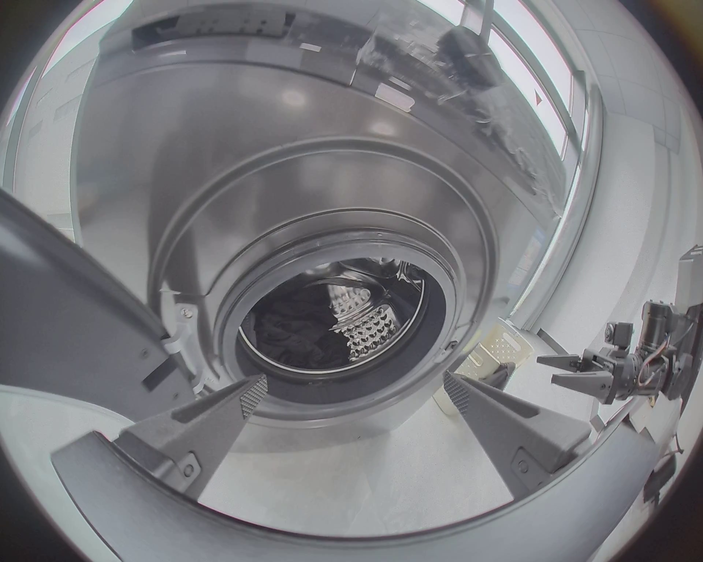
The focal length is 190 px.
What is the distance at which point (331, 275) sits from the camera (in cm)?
51.0

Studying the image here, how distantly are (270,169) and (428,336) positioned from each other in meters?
0.312

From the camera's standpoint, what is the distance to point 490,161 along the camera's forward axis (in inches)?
5.26

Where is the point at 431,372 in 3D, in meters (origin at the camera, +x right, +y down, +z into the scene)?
(0.162, 0.184, 0.344)

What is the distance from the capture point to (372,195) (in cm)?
13.7

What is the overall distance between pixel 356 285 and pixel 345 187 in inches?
17.13

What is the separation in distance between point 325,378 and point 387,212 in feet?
1.095

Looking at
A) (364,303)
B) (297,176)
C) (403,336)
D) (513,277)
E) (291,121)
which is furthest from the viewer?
(364,303)

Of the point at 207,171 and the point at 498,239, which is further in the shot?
the point at 498,239

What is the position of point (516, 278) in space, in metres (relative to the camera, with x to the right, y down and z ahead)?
(0.280, -0.004, 0.260)

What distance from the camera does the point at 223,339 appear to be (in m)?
0.166

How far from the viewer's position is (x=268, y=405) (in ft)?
0.823

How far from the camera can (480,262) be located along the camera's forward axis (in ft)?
0.697

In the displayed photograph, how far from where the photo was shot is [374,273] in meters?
0.553

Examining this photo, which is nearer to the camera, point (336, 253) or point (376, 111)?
point (376, 111)

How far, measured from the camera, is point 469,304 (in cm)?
25.8

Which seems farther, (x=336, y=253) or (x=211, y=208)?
(x=336, y=253)

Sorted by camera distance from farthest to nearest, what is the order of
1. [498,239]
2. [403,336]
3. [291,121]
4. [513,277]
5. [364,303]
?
[364,303] → [403,336] → [513,277] → [498,239] → [291,121]

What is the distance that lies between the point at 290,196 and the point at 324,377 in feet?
1.127

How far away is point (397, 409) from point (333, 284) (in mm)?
359

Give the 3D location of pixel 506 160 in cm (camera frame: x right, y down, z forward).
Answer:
(15.2, -11.9, 13.4)

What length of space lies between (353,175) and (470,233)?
0.465 feet

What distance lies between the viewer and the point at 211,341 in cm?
16.4
